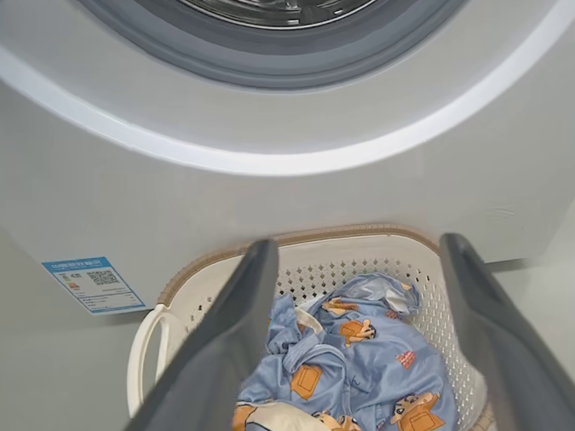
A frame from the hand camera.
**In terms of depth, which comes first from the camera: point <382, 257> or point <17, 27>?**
Point <17, 27>

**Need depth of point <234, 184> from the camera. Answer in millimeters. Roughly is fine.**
Around 397 millimetres

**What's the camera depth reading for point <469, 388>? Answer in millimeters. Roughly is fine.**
Around 364 millimetres

